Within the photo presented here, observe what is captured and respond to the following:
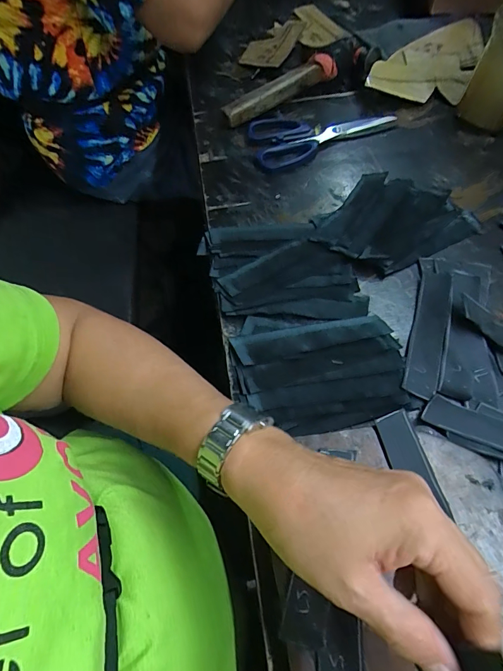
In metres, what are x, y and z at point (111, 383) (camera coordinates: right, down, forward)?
(-0.096, 0.033, 0.257)

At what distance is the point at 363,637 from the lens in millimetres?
231

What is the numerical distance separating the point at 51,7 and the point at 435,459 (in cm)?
76.1

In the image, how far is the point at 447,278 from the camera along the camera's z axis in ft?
1.167

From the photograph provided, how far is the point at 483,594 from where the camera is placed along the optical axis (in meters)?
0.160

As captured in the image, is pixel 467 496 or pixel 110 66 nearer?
pixel 467 496

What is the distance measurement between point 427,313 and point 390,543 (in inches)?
9.31

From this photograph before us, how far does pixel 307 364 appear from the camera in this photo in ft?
1.062

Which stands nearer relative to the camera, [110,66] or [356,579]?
[356,579]

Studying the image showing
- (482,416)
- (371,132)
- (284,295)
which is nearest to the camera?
(482,416)

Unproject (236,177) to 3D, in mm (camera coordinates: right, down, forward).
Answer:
(-18, -187, 444)

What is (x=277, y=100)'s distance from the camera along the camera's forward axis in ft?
1.583

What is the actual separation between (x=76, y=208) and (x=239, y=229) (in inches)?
21.58

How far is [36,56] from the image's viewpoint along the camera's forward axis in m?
0.586

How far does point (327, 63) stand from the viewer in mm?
478

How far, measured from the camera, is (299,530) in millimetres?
177

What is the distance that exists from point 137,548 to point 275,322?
20.9 cm

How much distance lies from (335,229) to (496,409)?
21.9cm

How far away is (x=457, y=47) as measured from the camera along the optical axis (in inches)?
19.53

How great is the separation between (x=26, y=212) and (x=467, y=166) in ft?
2.718

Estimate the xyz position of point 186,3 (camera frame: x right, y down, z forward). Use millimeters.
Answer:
(-80, -409, 461)

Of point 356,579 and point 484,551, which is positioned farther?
point 484,551

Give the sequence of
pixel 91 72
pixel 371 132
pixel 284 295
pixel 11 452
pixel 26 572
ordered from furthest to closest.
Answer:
pixel 91 72 > pixel 371 132 > pixel 284 295 > pixel 11 452 > pixel 26 572
